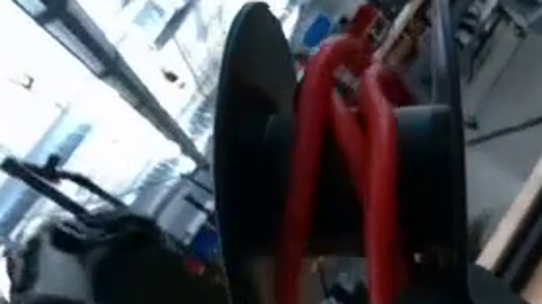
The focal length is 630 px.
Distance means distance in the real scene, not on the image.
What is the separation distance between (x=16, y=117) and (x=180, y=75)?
3.907ft

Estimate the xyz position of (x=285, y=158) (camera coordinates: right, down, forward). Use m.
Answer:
(0.003, 0.001, 0.122)

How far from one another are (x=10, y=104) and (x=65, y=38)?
3.684ft

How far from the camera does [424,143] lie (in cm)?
11.1

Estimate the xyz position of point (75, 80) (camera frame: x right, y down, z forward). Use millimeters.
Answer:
(-1280, -473, 4600)

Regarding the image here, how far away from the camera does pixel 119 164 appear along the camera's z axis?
486.5cm

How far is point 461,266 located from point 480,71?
5.133m

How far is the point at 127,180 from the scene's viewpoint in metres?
4.873

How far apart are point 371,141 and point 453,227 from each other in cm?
2.1

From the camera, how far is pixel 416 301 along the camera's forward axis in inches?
3.31

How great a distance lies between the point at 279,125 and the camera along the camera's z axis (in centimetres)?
12.5

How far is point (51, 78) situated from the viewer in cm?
442.1

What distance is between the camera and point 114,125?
16.019 feet

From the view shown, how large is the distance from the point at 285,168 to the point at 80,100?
482.7cm

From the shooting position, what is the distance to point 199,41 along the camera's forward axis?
200.66 inches

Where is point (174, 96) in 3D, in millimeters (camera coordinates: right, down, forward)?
(-699, -419, 5055)

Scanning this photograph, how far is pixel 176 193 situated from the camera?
4.884 meters
